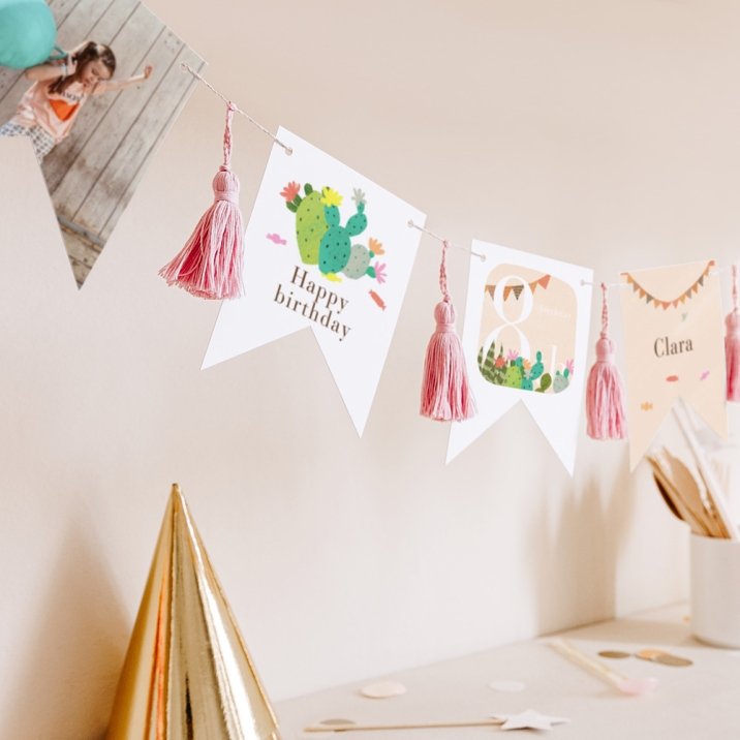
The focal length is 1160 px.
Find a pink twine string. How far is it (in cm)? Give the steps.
Position in the image: (227, 135)
Opposite edges: (225, 168), (229, 100)
Size in the image = √((229 - 225)² + (168 - 100)²) = 68 px
Real size ≈ 4.2 cm
Depth = focal length · real size / size in the image = 1160 · 4.2 / 68 = 71.6 cm
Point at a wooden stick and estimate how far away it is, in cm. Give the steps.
Position in the image: (400, 726)
Opposite edges: (303, 730), (503, 721)
Size in the image = √((503 - 303)² + (730 - 721)²) = 200 px
Real size ≈ 13.0 cm
Depth = focal length · real size / size in the image = 1160 · 13.0 / 200 = 75.4 cm
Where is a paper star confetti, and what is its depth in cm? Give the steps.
Position in the image: (528, 720)
Opposite edges: (493, 717), (569, 720)
Size in the image = √((569 - 493)² + (720 - 717)²) = 76 px
Real size ≈ 5.1 cm
Depth = focal length · real size / size in the image = 1160 · 5.1 / 76 = 77.8 cm
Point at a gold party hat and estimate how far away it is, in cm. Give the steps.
Position in the image: (187, 651)
Opposite edges: (173, 486), (197, 738)
Size in the image = √((197 - 173)² + (738 - 486)²) = 253 px
Real size ≈ 14.8 cm
Depth = focal length · real size / size in the image = 1160 · 14.8 / 253 = 67.9 cm
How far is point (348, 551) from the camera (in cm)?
84.9
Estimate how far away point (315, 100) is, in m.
0.833
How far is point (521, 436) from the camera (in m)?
0.964
